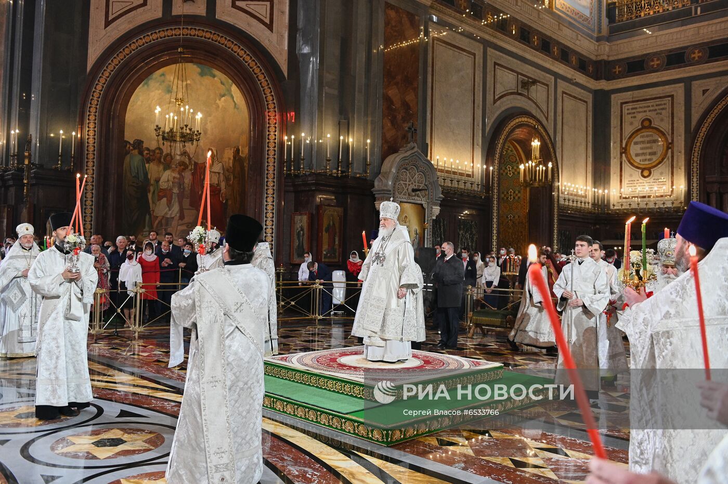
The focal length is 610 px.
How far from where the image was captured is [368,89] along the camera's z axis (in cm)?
1527

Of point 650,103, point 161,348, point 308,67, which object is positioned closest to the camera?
point 161,348

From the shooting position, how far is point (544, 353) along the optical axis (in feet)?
31.6

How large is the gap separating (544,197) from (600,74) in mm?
6115

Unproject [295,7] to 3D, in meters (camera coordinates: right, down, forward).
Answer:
(-1.65, -5.63, 14.75)

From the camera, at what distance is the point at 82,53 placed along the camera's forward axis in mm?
13680

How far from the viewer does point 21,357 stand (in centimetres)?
830

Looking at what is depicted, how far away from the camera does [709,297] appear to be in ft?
8.17

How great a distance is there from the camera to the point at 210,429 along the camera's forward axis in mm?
3584

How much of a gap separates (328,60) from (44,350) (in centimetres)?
1077

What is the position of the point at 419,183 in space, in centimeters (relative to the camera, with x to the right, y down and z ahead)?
(141, -149, 1570)

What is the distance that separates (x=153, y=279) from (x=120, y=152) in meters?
3.83

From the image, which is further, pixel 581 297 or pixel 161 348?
pixel 161 348

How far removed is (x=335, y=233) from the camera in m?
14.5

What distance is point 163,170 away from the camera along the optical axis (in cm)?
1526

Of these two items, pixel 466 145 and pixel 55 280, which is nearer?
pixel 55 280

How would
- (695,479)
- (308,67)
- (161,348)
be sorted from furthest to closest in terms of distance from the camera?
(308,67), (161,348), (695,479)

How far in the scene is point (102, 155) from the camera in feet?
44.9

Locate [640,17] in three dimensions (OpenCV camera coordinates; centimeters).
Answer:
(1017, -825, 2258)

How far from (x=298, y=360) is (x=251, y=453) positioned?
11.3ft

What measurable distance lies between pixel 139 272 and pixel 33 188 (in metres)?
3.35

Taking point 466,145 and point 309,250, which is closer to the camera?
point 309,250

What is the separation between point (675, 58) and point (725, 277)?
22725mm
